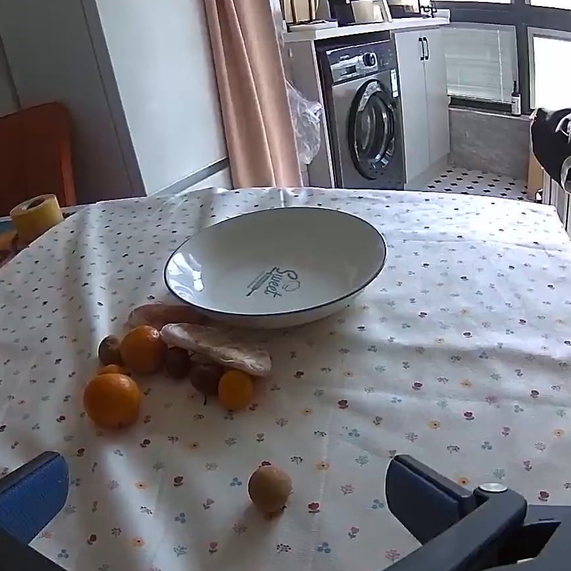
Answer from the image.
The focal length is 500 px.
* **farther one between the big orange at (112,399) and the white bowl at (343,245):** the white bowl
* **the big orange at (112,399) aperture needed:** 4.4cm
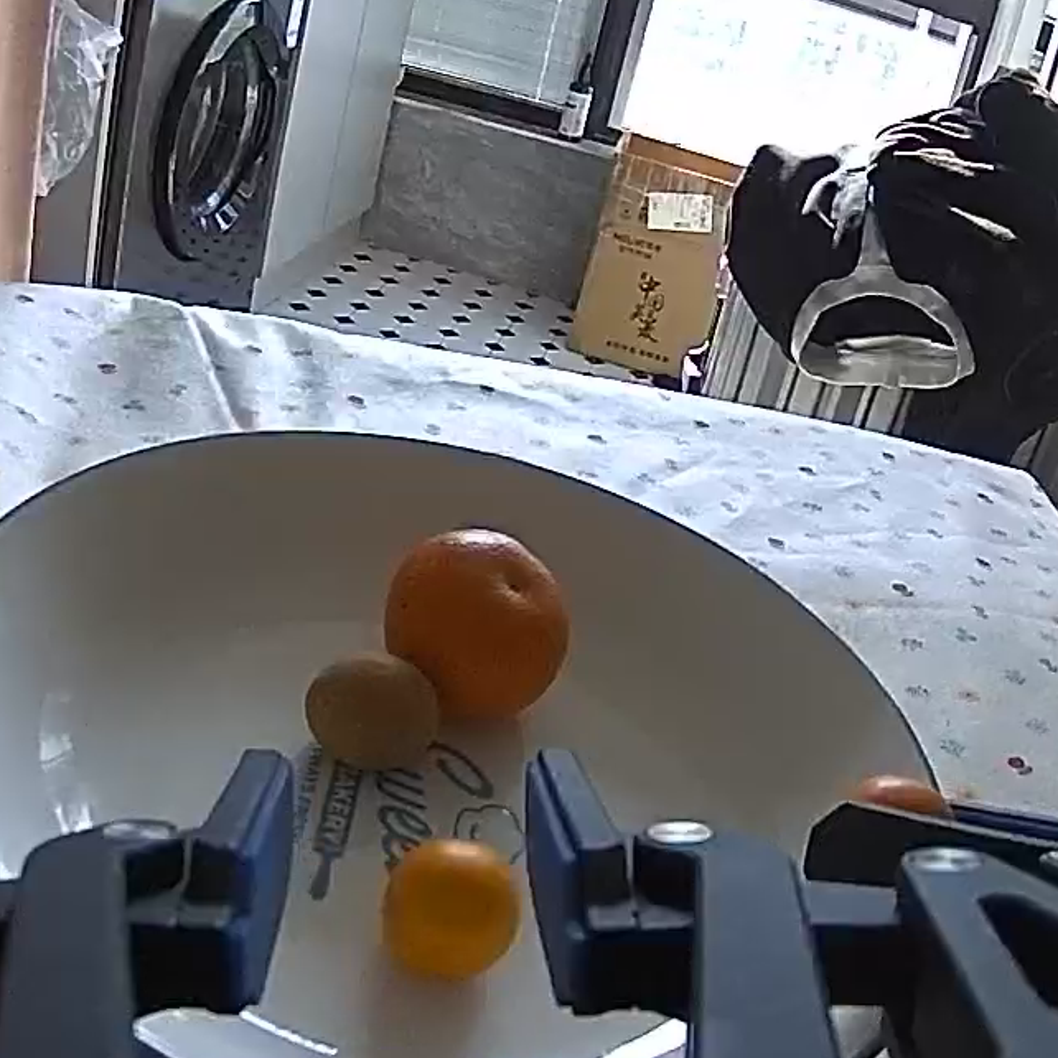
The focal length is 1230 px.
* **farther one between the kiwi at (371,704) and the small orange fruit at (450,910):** the kiwi
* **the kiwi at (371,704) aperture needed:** 2.8cm
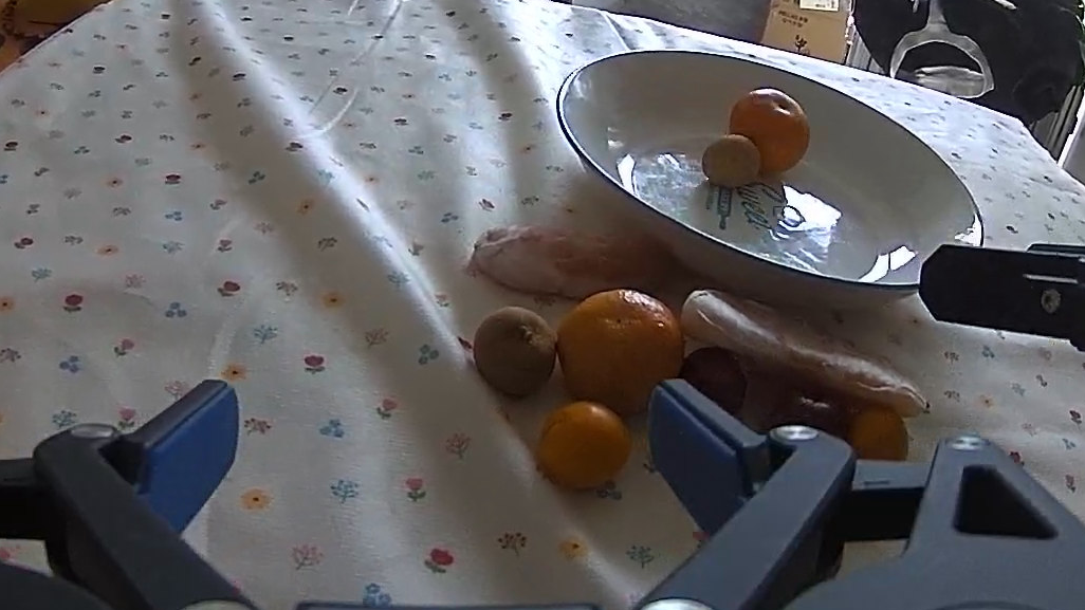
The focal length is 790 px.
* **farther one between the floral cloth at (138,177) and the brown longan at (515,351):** the floral cloth
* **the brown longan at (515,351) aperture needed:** 2.8cm
